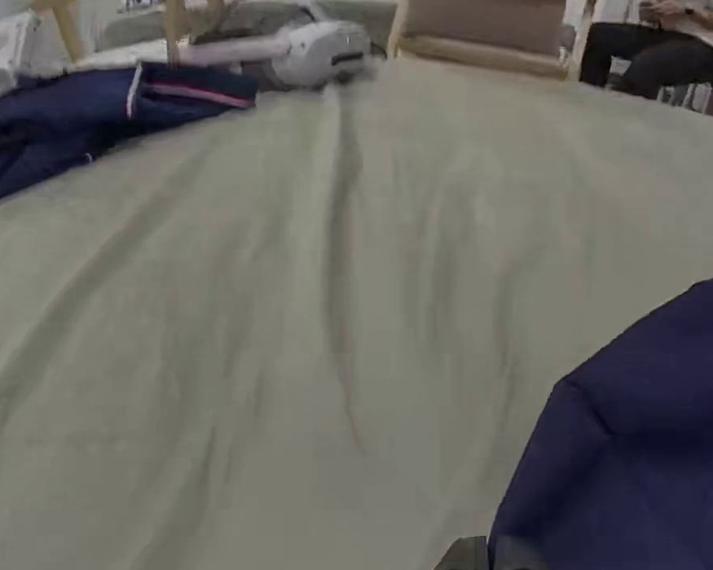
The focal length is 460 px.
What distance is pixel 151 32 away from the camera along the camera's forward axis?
1.62 metres

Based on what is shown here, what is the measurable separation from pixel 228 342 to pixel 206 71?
0.42 metres

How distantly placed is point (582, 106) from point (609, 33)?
159.6cm

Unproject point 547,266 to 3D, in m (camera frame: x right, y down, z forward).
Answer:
(0.116, -0.013, 0.269)

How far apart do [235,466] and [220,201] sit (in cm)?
21.5

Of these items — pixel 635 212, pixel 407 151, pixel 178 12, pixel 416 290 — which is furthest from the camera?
pixel 178 12

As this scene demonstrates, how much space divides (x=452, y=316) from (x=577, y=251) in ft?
0.38

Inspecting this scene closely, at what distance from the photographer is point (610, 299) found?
245 millimetres

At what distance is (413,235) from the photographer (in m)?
0.29

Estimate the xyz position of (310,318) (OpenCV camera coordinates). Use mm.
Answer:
(-23, 16, 235)

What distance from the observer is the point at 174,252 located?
0.29 m

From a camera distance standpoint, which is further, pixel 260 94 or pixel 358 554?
pixel 260 94

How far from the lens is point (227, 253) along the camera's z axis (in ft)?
0.93

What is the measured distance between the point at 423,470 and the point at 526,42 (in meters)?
1.22

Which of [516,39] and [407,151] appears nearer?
[407,151]

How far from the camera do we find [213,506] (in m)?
0.16

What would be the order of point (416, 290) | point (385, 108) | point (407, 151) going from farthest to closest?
point (385, 108)
point (407, 151)
point (416, 290)

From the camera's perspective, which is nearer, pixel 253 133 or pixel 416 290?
pixel 416 290

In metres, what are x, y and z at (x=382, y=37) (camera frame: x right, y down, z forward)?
(0.045, -0.954, 1.663)

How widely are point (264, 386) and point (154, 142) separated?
1.162ft

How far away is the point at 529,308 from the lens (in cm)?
23.9

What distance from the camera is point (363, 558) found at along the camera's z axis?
0.14 m

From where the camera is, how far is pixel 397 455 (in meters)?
0.17
